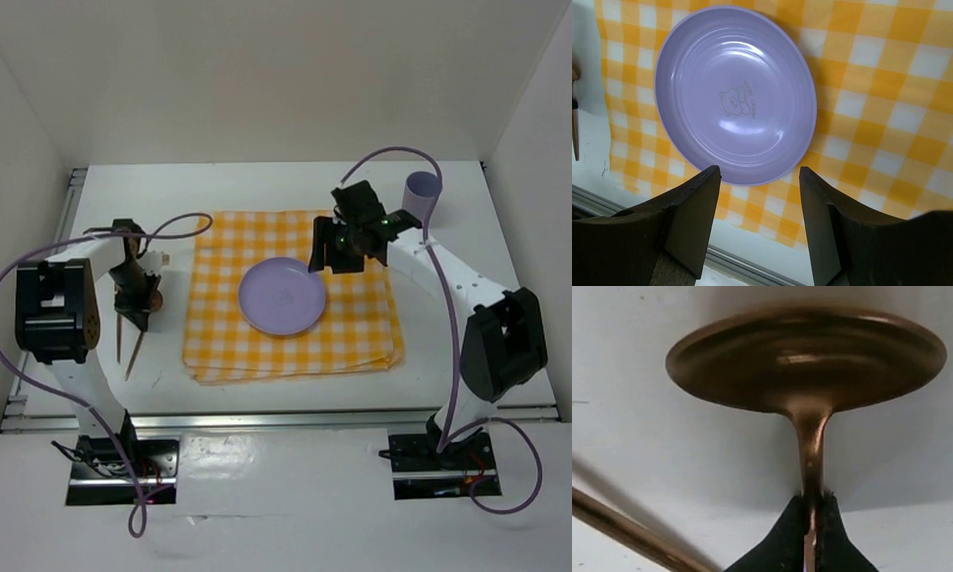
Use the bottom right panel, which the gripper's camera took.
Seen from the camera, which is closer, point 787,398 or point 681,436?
point 787,398

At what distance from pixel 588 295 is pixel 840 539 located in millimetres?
69

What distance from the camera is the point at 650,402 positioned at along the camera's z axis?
11.3 centimetres

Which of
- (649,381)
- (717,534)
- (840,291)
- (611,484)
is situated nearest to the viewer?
(840,291)

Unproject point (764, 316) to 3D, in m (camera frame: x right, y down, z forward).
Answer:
(0.001, -0.020, 0.085)

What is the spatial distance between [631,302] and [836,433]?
0.180 feet

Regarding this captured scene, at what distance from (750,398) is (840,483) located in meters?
0.048

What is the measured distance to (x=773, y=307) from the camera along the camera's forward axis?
0.086m

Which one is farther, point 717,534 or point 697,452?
point 717,534

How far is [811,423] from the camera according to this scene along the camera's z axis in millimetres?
104

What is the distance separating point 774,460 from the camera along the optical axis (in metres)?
0.128

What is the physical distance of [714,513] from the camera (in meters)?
0.150

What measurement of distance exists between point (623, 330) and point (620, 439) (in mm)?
35

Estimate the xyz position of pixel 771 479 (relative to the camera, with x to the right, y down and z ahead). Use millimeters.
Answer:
(3, 14, 135)

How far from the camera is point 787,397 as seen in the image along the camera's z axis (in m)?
0.099

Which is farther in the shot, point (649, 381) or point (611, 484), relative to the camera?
point (611, 484)

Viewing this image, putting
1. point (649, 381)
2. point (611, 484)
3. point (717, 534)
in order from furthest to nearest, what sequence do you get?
1. point (717, 534)
2. point (611, 484)
3. point (649, 381)

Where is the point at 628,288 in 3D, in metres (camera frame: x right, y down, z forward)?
(-0.023, -0.025, 0.090)

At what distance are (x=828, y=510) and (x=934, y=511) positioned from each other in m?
0.041

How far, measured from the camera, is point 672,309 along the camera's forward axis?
0.303ft

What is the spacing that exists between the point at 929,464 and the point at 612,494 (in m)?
0.090

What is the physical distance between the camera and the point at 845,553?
9.6 centimetres

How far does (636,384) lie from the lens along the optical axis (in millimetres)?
108
